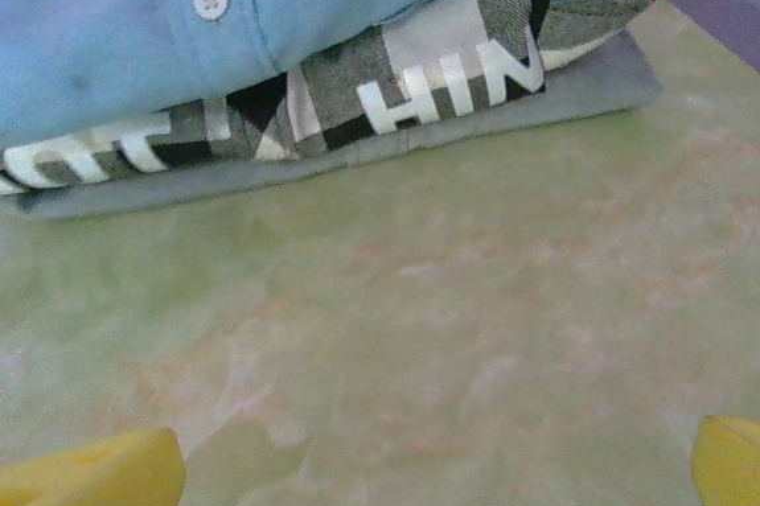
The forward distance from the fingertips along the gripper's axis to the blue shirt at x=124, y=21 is 12 centimeters.
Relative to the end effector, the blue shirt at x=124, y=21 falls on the left.
